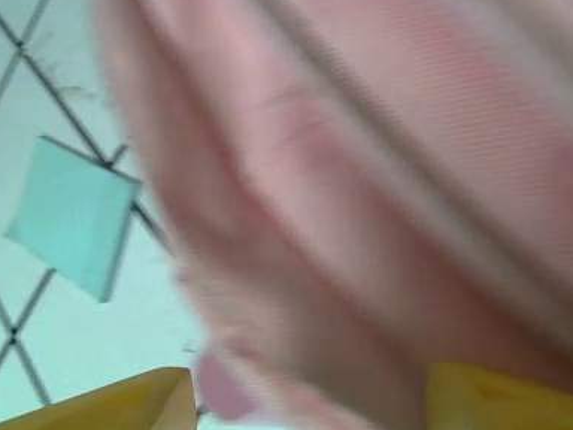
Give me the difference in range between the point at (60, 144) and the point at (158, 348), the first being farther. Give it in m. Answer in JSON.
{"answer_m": 0.044}
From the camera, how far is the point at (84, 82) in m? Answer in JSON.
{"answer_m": 0.260}
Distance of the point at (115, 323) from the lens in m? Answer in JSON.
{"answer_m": 0.239}
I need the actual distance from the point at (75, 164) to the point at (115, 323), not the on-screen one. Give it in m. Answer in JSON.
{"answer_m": 0.073}
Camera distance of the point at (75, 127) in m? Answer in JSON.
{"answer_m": 0.262}
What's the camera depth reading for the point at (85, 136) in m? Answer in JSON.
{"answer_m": 0.257}
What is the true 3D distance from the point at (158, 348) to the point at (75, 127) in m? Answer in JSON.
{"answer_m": 0.107}
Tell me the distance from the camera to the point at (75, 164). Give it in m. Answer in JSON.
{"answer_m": 0.260}
